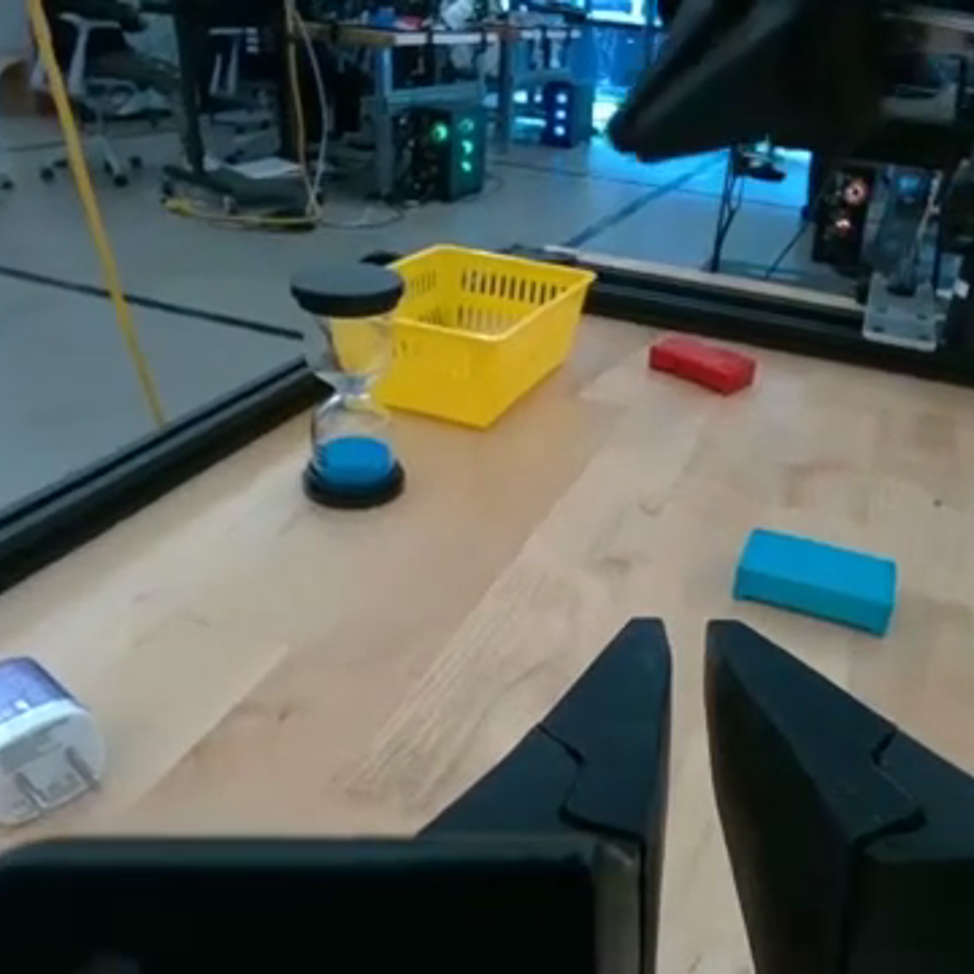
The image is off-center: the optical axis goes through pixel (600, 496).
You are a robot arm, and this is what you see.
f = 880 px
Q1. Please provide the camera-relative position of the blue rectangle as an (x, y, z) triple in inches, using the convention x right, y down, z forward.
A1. (3.4, 1.3, 13.7)

